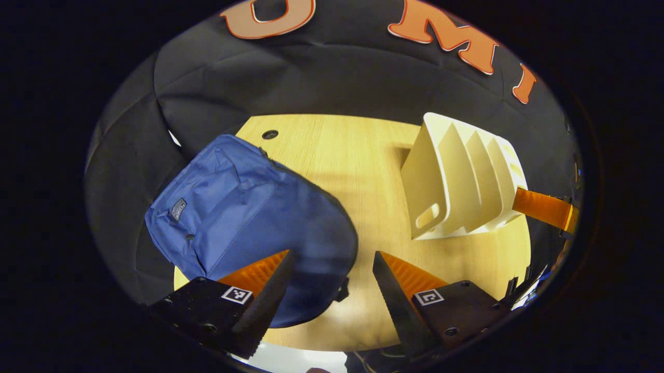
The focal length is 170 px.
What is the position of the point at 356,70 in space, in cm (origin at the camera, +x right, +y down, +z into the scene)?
(7.3, -40.3, 36.1)

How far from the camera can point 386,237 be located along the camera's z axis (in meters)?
0.34

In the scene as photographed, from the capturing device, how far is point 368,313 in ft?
0.80

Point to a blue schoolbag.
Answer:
(244, 217)

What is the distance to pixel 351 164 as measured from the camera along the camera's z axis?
17.48 inches

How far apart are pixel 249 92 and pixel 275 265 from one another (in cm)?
62.5

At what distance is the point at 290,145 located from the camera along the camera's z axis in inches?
19.01

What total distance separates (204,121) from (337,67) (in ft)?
2.01

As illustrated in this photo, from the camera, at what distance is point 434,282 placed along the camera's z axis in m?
0.09

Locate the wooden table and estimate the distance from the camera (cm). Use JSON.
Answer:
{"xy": [358, 155], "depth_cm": 46.3}

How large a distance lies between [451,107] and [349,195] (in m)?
0.55

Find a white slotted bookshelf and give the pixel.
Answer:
(461, 181)

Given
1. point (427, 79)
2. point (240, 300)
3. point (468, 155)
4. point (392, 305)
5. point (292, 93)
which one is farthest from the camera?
point (292, 93)

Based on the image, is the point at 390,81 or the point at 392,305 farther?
the point at 390,81

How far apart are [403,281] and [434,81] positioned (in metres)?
0.59

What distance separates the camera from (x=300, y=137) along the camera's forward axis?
0.50m

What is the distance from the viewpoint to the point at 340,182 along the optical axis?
1.350 feet

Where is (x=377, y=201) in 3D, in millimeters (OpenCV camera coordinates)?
(110, 30, 385)

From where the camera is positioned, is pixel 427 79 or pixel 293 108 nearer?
pixel 427 79

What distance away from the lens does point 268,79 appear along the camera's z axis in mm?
397
